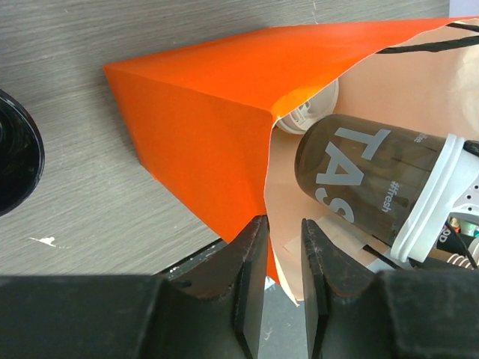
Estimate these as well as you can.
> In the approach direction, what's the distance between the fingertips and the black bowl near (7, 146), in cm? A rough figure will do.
About 10 cm along the axis.
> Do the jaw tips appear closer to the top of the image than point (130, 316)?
Yes.
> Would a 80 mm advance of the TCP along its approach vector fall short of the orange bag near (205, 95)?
No
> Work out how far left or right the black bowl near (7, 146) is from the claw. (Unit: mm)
Close to 222 mm left.
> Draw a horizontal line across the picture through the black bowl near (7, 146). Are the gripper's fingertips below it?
Yes.
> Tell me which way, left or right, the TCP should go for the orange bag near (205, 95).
Hmm, left.
